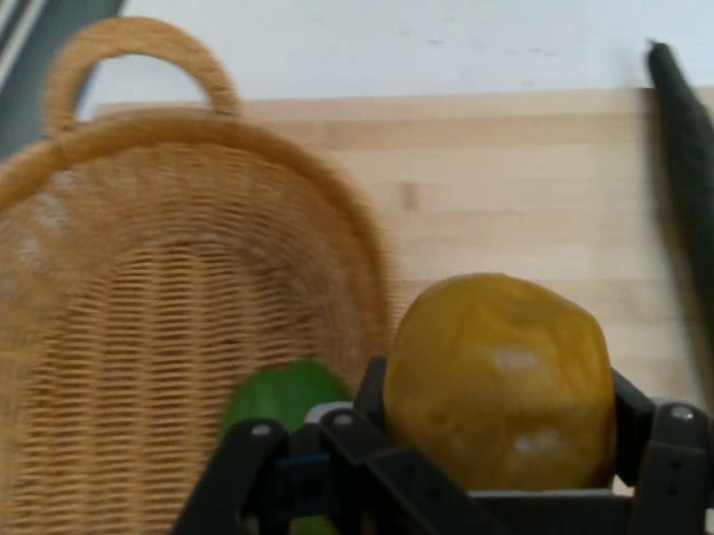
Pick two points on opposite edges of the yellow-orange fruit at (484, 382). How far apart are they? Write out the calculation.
True size ≈ 4.9 cm
Edge pixels: (384, 382), (613, 382)
Size in the image = 613 - 384 = 229 px
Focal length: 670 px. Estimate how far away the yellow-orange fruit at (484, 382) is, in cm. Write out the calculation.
Depth = focal length × true size / size in the image = 670 × 4.9 / 229 = 14.3 cm
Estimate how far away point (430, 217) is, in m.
0.43
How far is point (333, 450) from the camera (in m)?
0.13
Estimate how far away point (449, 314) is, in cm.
14.8
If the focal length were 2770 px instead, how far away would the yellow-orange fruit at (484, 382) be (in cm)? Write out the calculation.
Depth = focal length × true size / size in the image = 2770 × 4.9 / 229 = 59.3 cm
